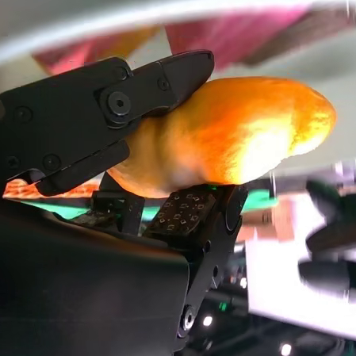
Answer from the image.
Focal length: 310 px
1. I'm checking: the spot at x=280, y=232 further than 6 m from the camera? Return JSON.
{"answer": false}
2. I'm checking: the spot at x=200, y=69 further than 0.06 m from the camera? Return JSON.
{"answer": true}
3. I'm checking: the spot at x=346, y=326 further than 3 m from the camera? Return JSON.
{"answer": false}
